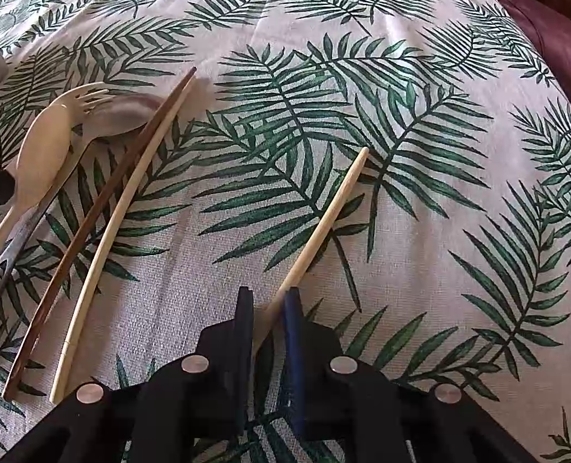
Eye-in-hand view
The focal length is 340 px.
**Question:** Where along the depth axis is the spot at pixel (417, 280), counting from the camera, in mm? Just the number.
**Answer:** 138

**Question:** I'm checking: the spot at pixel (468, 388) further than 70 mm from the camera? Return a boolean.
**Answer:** true

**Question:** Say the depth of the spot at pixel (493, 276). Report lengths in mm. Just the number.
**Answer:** 139

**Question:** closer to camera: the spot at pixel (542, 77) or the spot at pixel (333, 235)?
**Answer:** spot at pixel (333, 235)

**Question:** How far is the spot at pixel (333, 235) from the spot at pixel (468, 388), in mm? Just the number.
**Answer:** 90

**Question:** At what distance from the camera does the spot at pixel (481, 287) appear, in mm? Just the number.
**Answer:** 137

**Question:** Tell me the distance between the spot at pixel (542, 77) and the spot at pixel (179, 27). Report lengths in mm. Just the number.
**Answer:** 337

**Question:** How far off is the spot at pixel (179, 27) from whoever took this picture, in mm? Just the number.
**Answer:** 226

